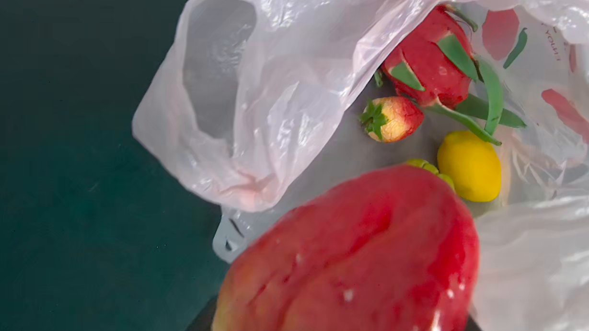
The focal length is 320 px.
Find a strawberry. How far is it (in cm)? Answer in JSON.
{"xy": [392, 120], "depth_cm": 33.1}
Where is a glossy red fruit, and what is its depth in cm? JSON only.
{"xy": [348, 291], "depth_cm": 7.2}
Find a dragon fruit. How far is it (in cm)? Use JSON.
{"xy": [427, 63], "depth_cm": 32.8}
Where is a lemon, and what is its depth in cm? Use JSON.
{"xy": [469, 165], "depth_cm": 35.3}
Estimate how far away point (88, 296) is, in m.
0.231
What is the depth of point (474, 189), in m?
0.357
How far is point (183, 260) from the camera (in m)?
0.261
